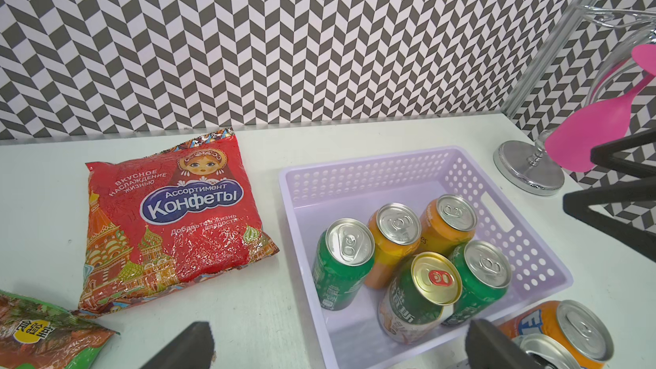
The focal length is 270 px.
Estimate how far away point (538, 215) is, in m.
0.534
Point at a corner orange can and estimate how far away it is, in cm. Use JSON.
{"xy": [566, 321], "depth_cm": 27.2}
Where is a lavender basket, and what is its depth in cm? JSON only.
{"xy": [331, 191], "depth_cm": 45.9}
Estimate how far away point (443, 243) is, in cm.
34.0
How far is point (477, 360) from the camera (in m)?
0.086
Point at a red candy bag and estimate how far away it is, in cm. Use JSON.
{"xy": [175, 222], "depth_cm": 33.8}
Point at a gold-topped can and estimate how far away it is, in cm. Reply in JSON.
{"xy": [426, 283], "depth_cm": 28.0}
